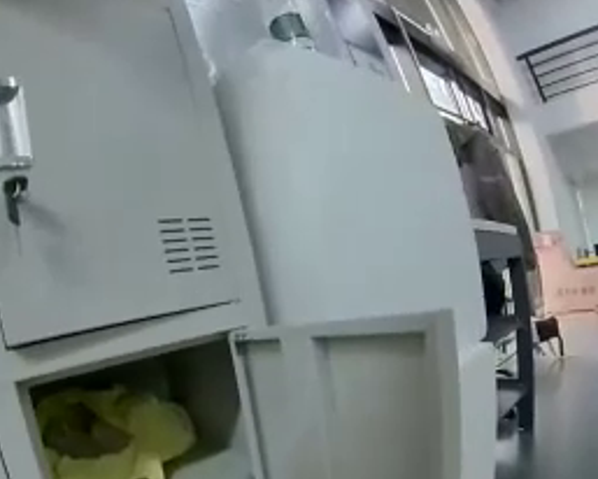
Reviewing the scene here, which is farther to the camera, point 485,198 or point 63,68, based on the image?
point 485,198

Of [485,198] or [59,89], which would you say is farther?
[485,198]

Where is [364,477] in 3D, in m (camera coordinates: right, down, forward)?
(0.068, 0.192, 0.261)

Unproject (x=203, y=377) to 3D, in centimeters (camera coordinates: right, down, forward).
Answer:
(-15.0, 22.2, 53.3)

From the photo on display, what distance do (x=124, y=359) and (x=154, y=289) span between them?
0.080 metres

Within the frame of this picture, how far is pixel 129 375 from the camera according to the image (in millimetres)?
586

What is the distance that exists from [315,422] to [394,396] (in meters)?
0.087

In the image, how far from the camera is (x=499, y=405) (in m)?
1.220

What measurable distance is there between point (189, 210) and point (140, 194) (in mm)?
59

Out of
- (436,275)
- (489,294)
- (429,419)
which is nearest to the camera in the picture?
(429,419)

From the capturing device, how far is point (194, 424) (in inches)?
22.84

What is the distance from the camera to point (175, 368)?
2.023ft

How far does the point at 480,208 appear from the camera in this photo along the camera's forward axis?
1838 millimetres

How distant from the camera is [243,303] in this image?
1.359 feet

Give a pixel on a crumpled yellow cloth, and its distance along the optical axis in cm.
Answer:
(101, 431), 42.2 cm

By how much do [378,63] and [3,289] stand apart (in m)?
1.899

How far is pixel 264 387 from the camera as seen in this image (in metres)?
0.367

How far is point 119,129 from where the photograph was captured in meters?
0.367
